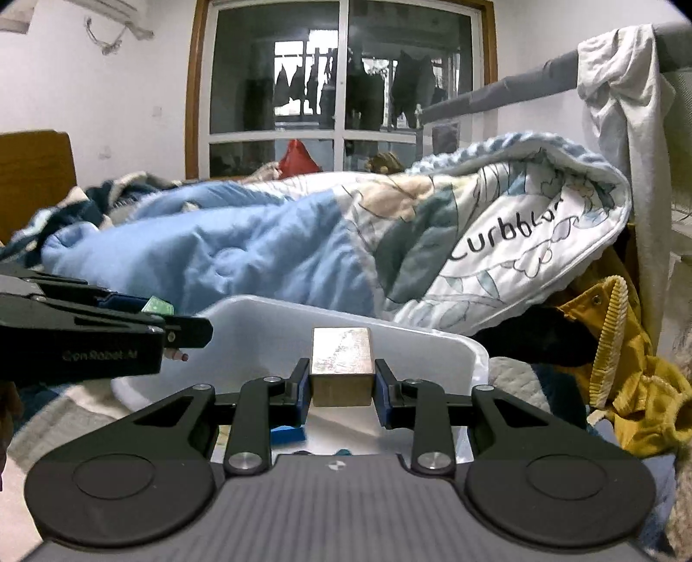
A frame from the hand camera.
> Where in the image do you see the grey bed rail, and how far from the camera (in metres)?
(519, 91), 0.5 metres
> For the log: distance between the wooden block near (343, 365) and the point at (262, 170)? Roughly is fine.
1.6 metres
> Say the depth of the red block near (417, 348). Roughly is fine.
not visible
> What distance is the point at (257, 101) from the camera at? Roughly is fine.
2.1 metres
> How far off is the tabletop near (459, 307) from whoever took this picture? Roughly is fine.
not in this picture
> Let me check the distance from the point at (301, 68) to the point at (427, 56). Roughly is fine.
1.0 metres
